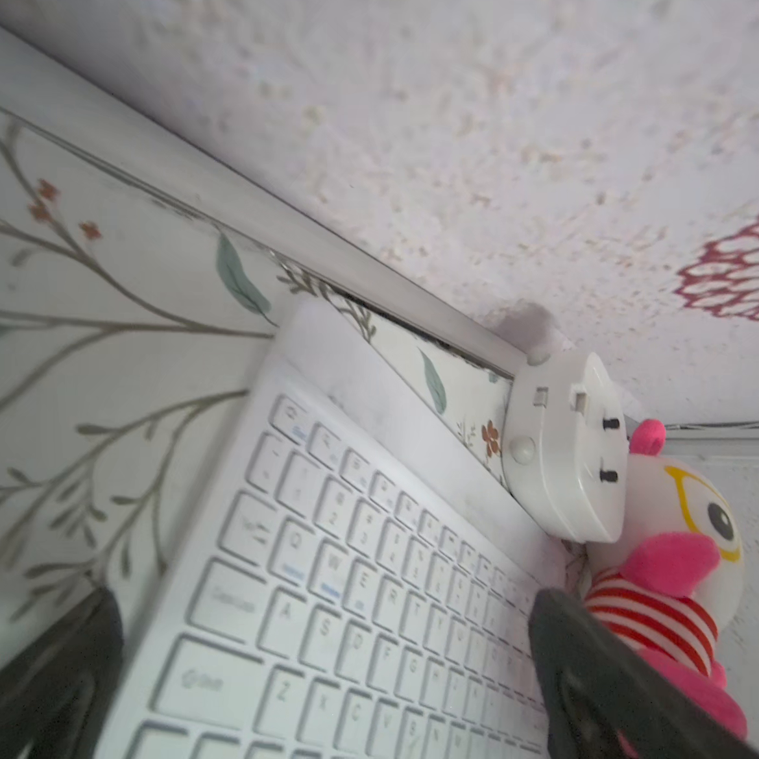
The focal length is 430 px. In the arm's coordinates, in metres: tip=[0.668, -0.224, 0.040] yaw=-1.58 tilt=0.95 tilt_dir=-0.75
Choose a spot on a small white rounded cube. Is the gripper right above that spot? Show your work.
Small white rounded cube: at (569, 451)
Where the gripper would land: (276, 587)
Offset right in the picture ≈ 0.154 m
Offset up in the picture ≈ 0.030 m
Picture right, in the arm's axes = (cos(yaw), sin(yaw)) = (cos(-1.58), sin(-1.58)) = (-0.009, -1.000)
Picture up, in the arm's axes = (-sin(yaw), cos(yaw)) = (1.000, -0.009)
Move = offset right * picture right + offset up * picture up = 0.154 * (-0.009, -1.000) + 0.030 * (1.000, -0.009) = (0.029, -0.154) m
Target = tip + move = (0.668, -0.224) + (0.029, -0.154) = (0.697, -0.378) m
Length of the move = sqrt(0.029^2 + (-0.154)^2) = 0.157 m
Lined up (within 0.02 m)? 0.157 >= 0.02, so no
